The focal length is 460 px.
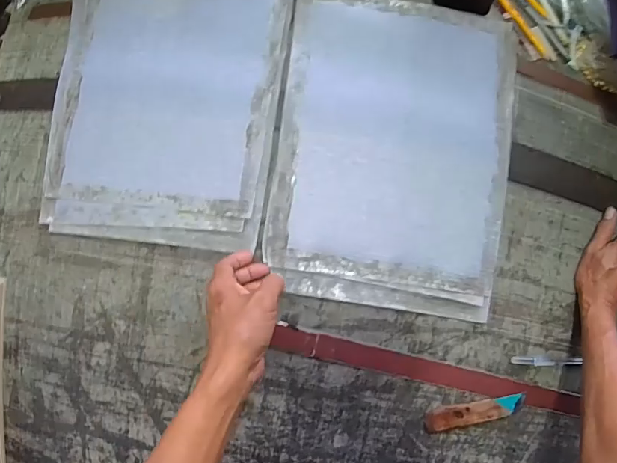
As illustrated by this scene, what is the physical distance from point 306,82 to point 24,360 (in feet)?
1.58

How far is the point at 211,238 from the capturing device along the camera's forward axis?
49.5 cm

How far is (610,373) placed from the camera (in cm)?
37.2

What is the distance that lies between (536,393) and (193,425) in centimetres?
40.7

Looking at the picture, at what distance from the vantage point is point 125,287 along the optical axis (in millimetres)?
495

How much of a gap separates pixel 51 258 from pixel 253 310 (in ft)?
0.95

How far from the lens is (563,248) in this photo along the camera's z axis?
0.50 meters

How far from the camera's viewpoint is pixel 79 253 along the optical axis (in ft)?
1.63

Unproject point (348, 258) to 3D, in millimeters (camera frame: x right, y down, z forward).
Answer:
(43, 28, 492)

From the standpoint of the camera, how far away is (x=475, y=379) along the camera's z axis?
491mm

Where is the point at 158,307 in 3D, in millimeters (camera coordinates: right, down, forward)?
(-169, 83, 493)

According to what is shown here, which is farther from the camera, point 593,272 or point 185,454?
point 593,272

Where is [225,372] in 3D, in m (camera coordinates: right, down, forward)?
(-0.067, 0.113, 0.356)

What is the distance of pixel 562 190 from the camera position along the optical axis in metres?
0.50

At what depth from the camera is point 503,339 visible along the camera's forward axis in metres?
0.49

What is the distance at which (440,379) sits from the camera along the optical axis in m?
0.49

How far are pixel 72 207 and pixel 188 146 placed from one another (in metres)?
0.16

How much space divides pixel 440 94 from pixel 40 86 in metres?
0.49

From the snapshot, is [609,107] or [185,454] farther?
[609,107]

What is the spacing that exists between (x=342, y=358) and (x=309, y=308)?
0.222 ft
